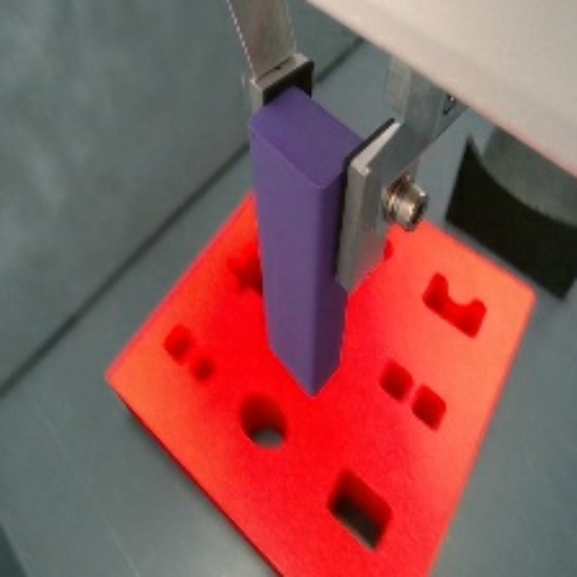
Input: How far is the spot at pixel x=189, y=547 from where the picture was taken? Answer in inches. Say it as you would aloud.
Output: eleven inches
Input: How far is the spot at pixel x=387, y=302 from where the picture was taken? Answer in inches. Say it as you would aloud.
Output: twelve inches
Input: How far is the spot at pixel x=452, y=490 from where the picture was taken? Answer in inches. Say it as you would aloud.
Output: ten inches
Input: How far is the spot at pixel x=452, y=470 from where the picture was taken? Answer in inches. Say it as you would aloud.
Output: ten inches
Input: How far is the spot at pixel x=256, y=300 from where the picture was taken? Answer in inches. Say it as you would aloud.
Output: twelve inches
